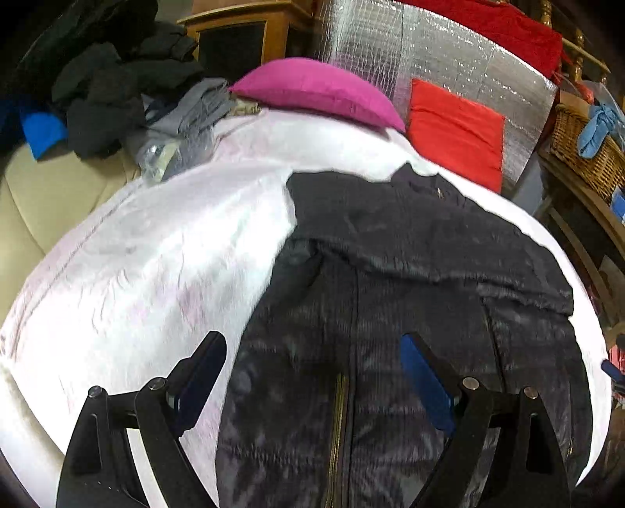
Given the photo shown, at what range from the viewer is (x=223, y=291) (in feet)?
0.71

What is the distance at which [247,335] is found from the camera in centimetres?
17.2

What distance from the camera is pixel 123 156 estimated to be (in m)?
0.32

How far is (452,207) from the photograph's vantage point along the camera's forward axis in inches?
11.95

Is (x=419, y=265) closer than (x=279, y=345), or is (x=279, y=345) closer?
(x=279, y=345)

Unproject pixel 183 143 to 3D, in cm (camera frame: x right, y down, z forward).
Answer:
(-25.1, -24.4, 37.3)

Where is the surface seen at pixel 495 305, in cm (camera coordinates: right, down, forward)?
(21.2, 4.3, 21.5)

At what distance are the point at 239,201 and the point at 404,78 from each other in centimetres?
81.4

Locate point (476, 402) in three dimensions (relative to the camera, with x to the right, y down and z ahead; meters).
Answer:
(0.052, 0.042, 0.054)

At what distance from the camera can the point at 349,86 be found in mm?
415

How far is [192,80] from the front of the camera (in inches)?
14.00

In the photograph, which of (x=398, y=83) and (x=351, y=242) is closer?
(x=351, y=242)

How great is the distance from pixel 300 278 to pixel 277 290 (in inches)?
0.93

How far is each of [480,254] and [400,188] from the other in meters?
0.17

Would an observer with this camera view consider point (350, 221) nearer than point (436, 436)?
No

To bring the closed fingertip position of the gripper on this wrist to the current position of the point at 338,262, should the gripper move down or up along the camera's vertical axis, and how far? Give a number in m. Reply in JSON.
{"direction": "up", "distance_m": 0.040}

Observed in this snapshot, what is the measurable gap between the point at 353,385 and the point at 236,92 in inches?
23.32

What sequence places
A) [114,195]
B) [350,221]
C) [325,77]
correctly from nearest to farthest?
[350,221]
[114,195]
[325,77]

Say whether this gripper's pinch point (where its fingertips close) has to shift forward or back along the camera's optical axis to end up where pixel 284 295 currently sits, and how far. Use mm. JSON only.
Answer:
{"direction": "forward", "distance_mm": 64}

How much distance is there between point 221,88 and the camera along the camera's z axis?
41.7cm

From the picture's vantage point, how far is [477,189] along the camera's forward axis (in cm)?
52.0

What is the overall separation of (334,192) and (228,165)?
0.26m

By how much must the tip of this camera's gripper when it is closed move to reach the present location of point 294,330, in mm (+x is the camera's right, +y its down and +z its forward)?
(-13, 12, 46)

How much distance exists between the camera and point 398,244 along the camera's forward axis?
23.9 cm

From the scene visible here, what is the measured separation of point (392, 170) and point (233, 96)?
16.12 inches

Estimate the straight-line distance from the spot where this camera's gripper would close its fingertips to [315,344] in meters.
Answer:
0.05

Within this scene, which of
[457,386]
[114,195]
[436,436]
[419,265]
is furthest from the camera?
[114,195]
